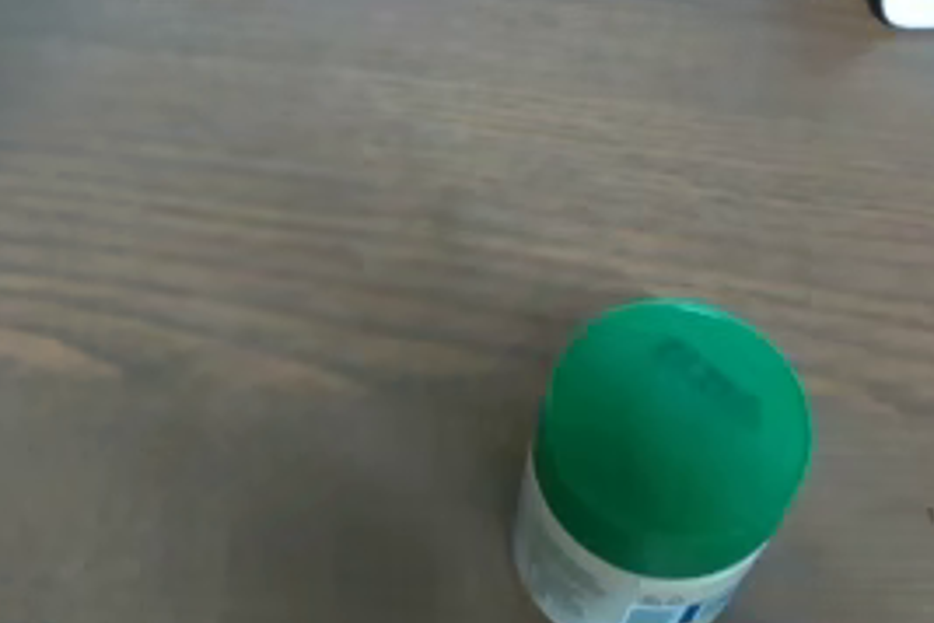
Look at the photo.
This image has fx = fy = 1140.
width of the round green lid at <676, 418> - 6.3 centimetres.
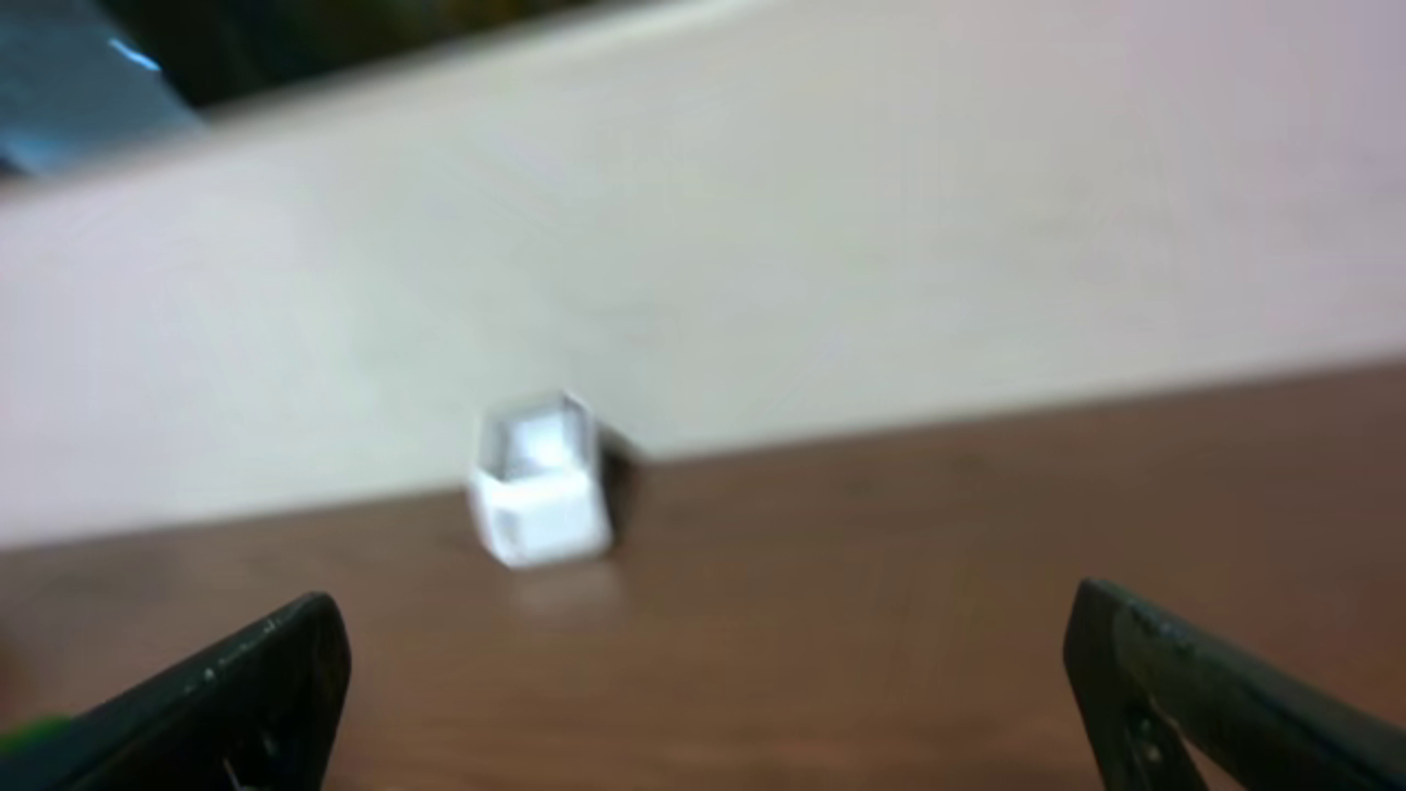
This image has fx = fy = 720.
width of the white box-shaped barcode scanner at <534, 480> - 9.8 centimetres.
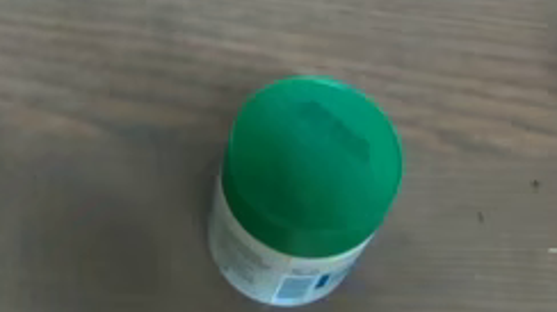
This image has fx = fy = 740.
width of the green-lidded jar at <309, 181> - 6.1 centimetres.
